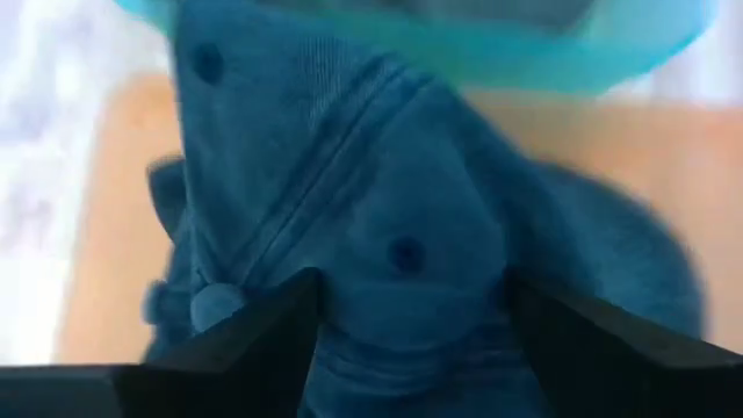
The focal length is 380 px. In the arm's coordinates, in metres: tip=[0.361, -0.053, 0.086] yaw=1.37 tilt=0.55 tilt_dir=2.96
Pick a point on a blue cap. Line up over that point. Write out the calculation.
Blue cap: pixel (383, 209)
Where the gripper would land: (409, 278)
Error right in the image: about -0.008 m
Error up in the image: about 0.018 m
Image right, in the arm's axes = (cos(yaw), sin(yaw)) = (cos(1.37), sin(1.37)) = (0.199, 0.980)
Image up, in the arm's axes = (-sin(yaw), cos(yaw)) = (-0.980, 0.199)
Move = error right * image right + error up * image up = -0.008 * (0.199, 0.980) + 0.018 * (-0.980, 0.199) = (-0.019, -0.004) m
Target = tip + move = (0.361, -0.053) + (-0.019, -0.004) = (0.342, -0.057) m
Distance to move = sqrt((-0.019)^2 + (-0.004)^2) = 0.019 m
Already lined up (within 0.02 m)? 0.019 < 0.02, so yes
